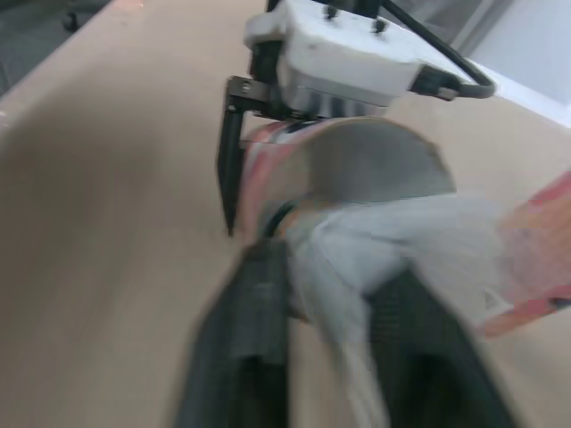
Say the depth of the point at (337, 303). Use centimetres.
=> 7.0
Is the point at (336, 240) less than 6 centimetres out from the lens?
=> no
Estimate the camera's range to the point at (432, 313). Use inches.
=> 2.5
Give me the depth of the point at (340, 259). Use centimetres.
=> 7.4
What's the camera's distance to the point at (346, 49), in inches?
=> 4.3
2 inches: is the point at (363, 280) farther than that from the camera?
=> yes
